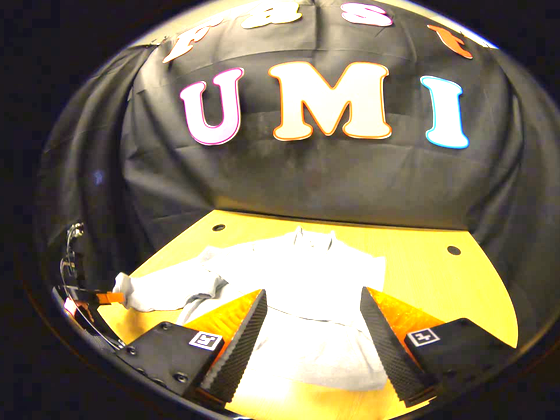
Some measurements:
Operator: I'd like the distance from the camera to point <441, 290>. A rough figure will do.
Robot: roughly 11in
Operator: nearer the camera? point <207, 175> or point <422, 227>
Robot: point <422, 227>
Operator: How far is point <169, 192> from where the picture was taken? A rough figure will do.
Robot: roughly 31in
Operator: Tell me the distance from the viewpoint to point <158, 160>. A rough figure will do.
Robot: roughly 29in
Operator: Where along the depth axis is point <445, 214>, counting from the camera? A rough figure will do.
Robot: roughly 18in
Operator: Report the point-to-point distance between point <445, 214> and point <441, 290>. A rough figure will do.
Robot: roughly 14in
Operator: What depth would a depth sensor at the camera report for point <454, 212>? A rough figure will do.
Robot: roughly 18in
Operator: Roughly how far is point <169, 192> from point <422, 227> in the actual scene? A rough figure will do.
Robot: roughly 43in
